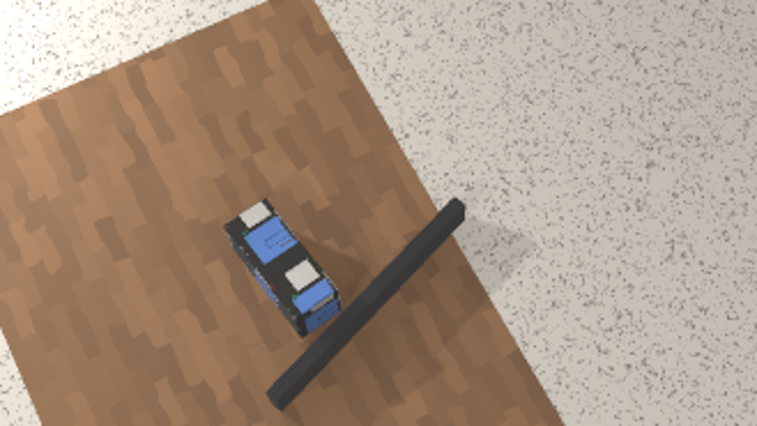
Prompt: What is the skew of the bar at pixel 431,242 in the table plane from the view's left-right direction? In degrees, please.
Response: About 48 degrees.

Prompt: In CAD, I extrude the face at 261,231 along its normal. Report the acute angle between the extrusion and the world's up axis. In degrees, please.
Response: About 0 degrees.

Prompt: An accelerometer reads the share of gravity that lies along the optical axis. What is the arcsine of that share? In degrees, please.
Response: About 63 degrees.

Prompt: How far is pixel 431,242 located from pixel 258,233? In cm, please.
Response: About 11.3 cm.

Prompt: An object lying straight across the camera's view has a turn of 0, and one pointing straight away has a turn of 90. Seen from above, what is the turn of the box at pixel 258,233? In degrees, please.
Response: About 54 degrees.

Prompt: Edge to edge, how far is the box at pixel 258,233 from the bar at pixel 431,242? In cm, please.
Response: About 0.8 cm.

